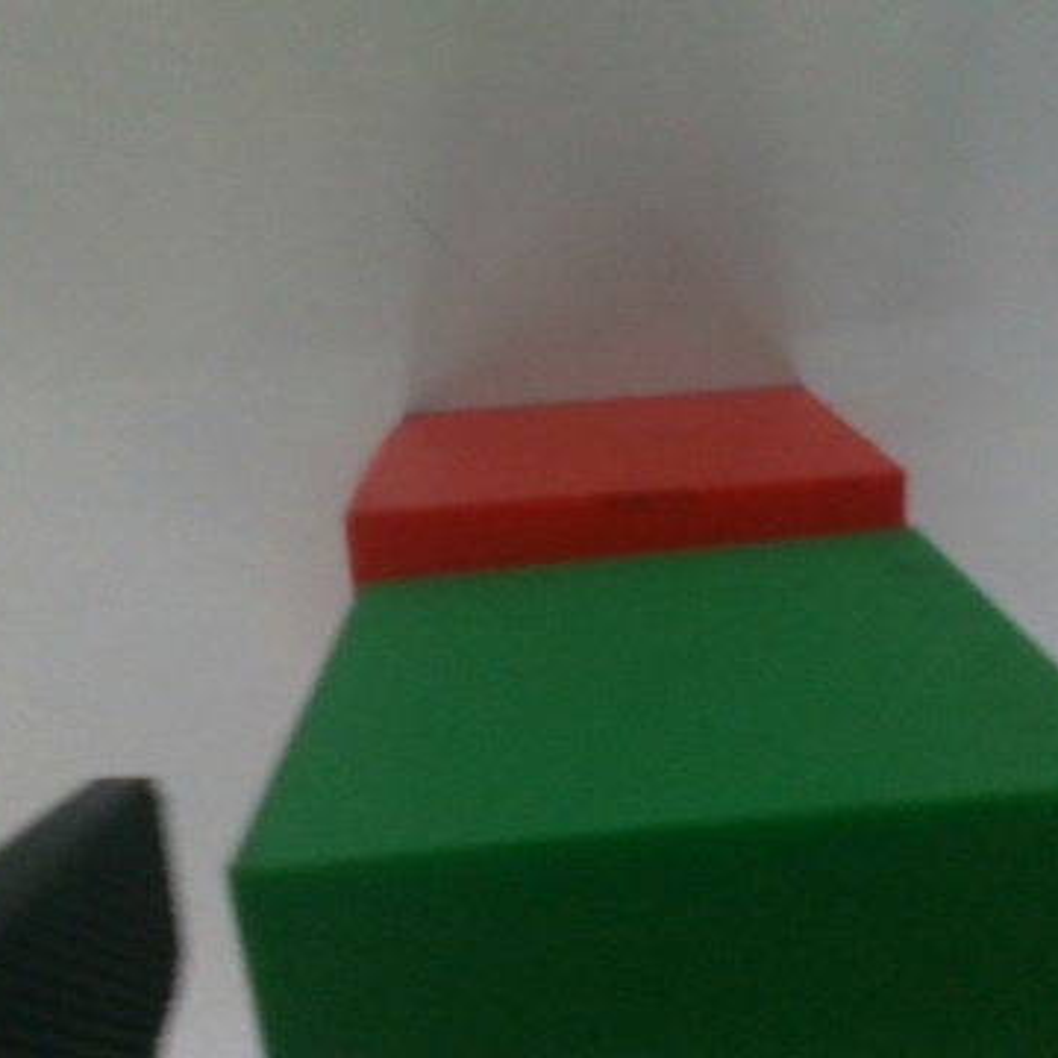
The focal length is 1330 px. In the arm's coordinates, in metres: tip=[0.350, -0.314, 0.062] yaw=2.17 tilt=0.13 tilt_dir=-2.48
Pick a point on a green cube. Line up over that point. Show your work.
Green cube: pixel (703, 780)
Where the gripper would land: (612, 653)
Error right in the image ≈ 0.005 m
Error up in the image ≈ 0.021 m (measured parallel to the ground, though from here the point appears below the landing spot)
Image right, in the arm's axes = (cos(yaw), sin(yaw)) = (cos(2.17), sin(2.17)) = (-0.564, 0.826)
Image up, in the arm's axes = (-sin(yaw), cos(yaw)) = (-0.826, -0.564)
Move = error right × image right + error up × image up = 0.005 × (-0.564, 0.826) + 0.021 × (-0.826, -0.564) = (-0.020, -0.008) m
Goal = tip + move = (0.350, -0.314) + (-0.020, -0.008) = (0.330, -0.322) m
Distance to move = √((-0.020)² + (-0.008)²) = 0.022 m
Already lined up (within 0.02 m)? 0.022 ≥ 0.02, so no
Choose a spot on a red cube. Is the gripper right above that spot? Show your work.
Red cube: pixel (624, 483)
Where the gripper would land: (612, 653)
Error right in the image ≈ 0.001 m
Error up in the image ≈ 0.030 m
Image right, in the arm's axes = (cos(yaw), sin(yaw)) = (cos(2.17), sin(2.17)) = (-0.564, 0.826)
Image up, in the arm's axes = (-sin(yaw), cos(yaw)) = (-0.826, -0.564)
Move = error right × image right + error up × image up = 0.001 × (-0.564, 0.826) + 0.030 × (-0.826, -0.564) = (-0.025, -0.016) m
Goal = tip + move = (0.350, -0.314) + (-0.025, -0.016) = (0.325, -0.330) m
Distance to move = √((-0.025)² + (-0.016)²) = 0.030 m
Lined up (within 0.02 m)? 0.030 ≥ 0.02, so no
